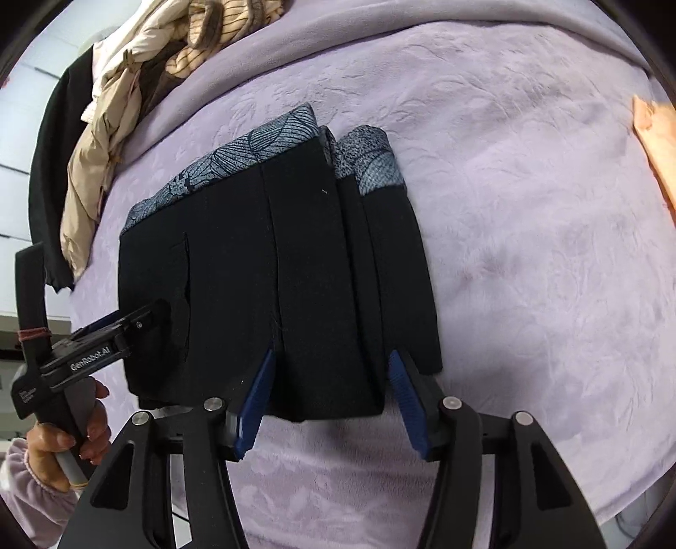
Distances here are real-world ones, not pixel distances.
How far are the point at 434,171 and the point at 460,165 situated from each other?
0.020m

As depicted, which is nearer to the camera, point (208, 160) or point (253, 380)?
point (253, 380)

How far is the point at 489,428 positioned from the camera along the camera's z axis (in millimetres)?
63

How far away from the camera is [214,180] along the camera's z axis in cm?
15.9

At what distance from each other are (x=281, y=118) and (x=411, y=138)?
9.4cm

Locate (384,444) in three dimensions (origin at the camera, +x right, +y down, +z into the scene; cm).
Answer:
(3.3, 10.0, 14.2)

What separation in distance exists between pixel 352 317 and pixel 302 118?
0.406 ft

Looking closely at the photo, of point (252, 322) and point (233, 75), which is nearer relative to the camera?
point (252, 322)

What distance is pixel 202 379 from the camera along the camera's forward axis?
5.72 inches

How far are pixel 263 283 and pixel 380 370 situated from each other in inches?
3.05

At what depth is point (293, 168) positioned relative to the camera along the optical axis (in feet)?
0.459

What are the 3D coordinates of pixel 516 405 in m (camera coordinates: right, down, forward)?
(0.109, 0.070, 0.113)

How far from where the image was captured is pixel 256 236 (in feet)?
0.476

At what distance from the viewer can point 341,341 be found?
12.2 centimetres

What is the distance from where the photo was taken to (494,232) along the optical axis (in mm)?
136

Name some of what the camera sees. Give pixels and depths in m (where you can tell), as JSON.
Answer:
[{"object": "striped brown garment", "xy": [220, 38]}, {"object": "pants", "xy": [295, 262], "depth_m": 0.136}, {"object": "orange cloth", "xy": [654, 143]}]

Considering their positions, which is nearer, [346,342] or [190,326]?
[346,342]

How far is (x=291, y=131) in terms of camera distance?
139 mm
